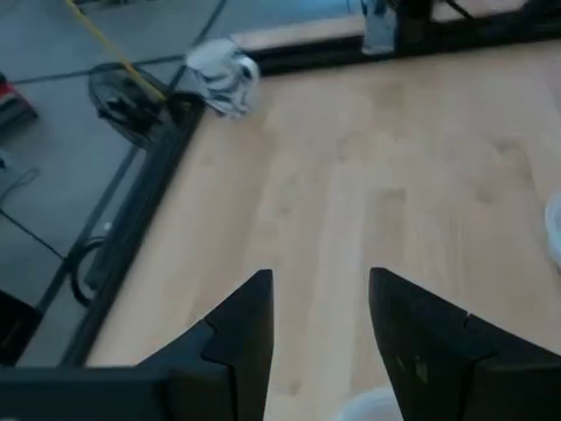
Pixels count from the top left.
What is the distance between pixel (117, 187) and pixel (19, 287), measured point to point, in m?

approximately 0.66 m

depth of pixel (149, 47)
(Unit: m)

approximately 2.87 m

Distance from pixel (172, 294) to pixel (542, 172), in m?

approximately 0.44 m

